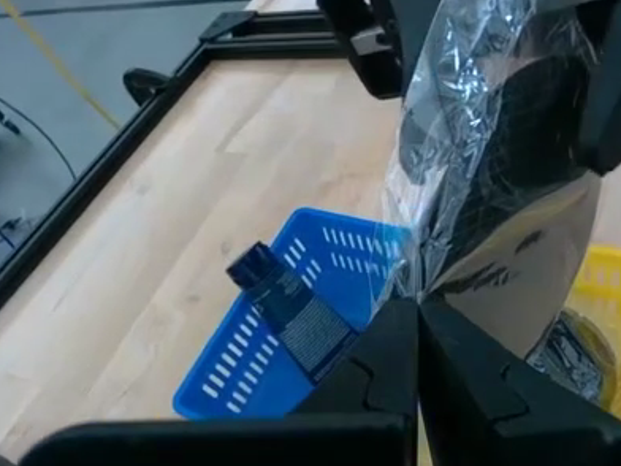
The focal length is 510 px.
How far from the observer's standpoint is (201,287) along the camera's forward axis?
428 millimetres

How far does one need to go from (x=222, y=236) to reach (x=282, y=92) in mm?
196

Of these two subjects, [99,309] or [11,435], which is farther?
[99,309]

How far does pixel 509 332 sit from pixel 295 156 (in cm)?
37.6

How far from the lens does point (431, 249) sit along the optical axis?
107 millimetres

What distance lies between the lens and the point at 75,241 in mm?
527

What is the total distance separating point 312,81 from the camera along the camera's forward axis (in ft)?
1.84

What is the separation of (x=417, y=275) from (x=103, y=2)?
13.135 ft

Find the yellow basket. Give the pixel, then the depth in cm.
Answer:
(613,325), 26.6 cm

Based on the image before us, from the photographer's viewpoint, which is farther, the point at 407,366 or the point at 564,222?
the point at 564,222

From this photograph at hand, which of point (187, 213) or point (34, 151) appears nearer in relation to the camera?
point (187, 213)

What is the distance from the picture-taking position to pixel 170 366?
39.0 cm

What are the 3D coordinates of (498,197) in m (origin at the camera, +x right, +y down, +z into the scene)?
(0.043, -0.008, 0.114)

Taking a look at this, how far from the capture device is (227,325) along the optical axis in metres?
0.32

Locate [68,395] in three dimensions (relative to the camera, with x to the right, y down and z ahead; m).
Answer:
(-0.181, 0.122, 0.409)

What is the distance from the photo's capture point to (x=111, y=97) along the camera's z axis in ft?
8.59

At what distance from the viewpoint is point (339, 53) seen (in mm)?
560

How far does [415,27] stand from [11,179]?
2.66m
